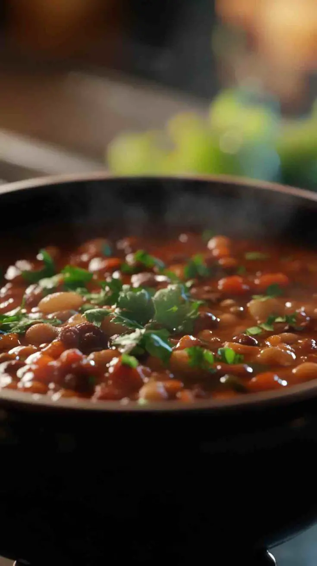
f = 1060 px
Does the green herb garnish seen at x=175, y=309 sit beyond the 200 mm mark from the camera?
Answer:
Yes
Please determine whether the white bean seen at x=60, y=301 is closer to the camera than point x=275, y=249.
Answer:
Yes
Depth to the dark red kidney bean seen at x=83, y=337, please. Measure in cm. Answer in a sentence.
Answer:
In this image, the depth of the dark red kidney bean seen at x=83, y=337 is roughly 37.1 cm.
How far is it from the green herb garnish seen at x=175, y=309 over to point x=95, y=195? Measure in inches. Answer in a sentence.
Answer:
The real-world distance between the green herb garnish seen at x=175, y=309 and point x=95, y=195 is approximately 3.7 in.
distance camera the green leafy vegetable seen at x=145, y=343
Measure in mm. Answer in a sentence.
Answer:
From the lens, the green leafy vegetable seen at x=145, y=343 is about 362 mm away.
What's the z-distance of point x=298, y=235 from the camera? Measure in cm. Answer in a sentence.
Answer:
Point x=298, y=235 is at a depth of 46.4 cm.
